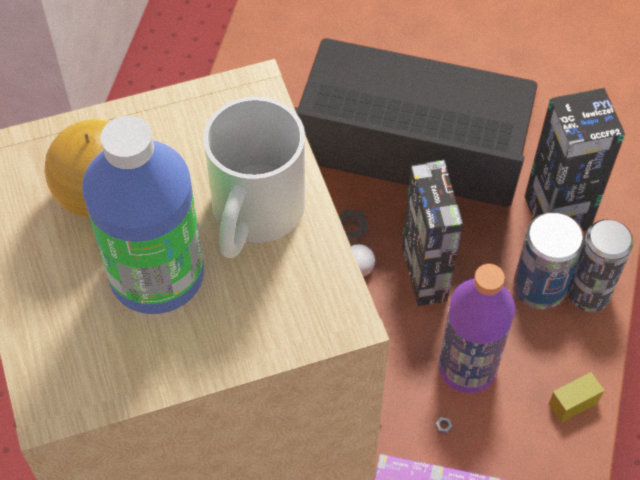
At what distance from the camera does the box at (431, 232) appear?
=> 1.35 m.
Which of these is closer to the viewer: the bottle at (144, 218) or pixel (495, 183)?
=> The bottle at (144, 218).
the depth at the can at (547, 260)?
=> 1.39 m.
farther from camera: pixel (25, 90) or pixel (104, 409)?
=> Pixel (25, 90).
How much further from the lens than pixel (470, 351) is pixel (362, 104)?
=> 0.29 m.
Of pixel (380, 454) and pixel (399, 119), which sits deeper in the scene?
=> Pixel (399, 119).
